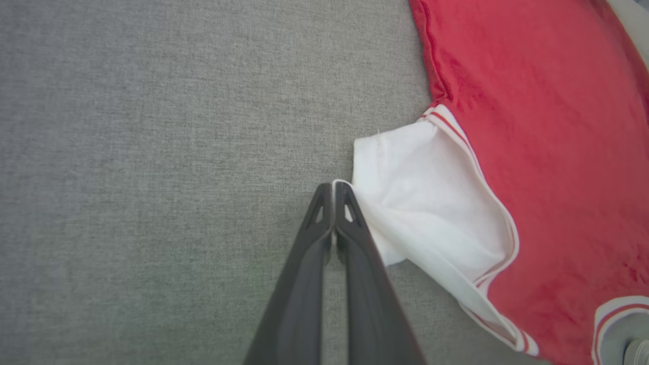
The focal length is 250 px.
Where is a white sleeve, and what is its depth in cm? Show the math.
Position in the image: (421, 203)
Opposite edges: (396, 128), (490, 332)
Span in pixels = √((490 − 396)² + (332 − 128)²) = 225 px
Real span ≈ 13.0 cm
Distance from the camera = focal length × real span ÷ span in pixels = 250 × 13.0 ÷ 225 = 14.4 cm
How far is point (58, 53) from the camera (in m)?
0.110
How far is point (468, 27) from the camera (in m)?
0.184
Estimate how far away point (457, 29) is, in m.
0.179
